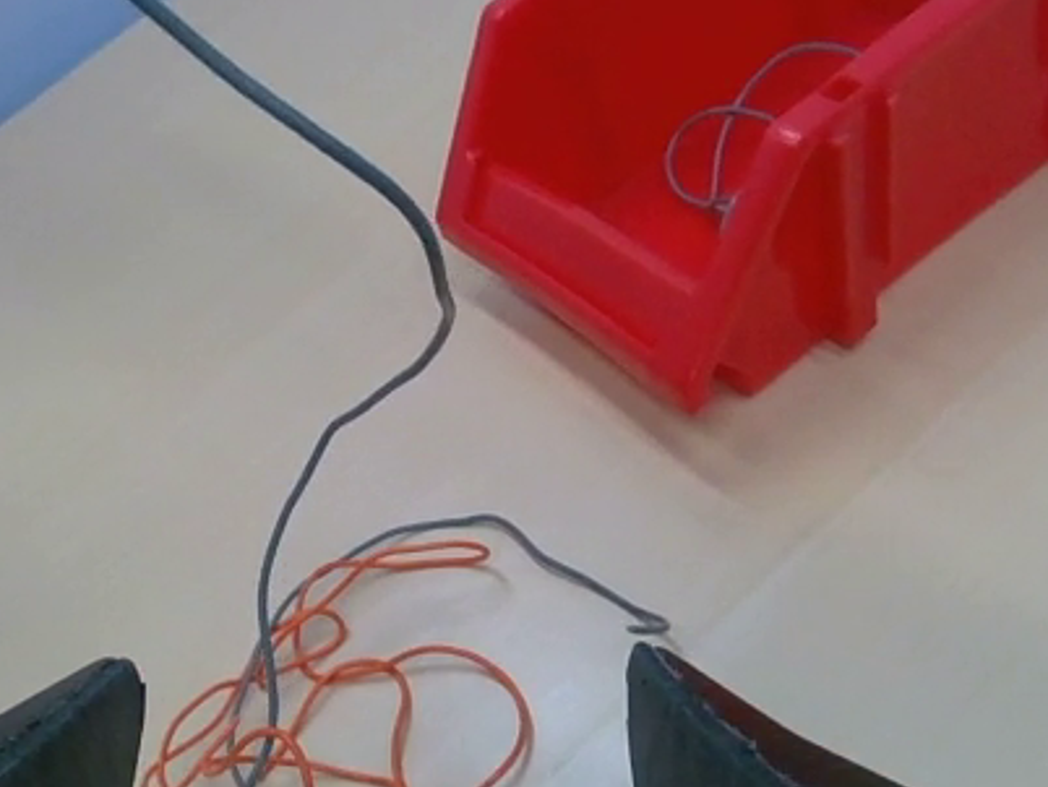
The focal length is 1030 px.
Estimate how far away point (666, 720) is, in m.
0.128
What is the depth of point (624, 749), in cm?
24.1
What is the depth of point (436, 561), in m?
0.290
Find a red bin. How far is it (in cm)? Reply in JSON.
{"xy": [994, 35], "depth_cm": 22.8}
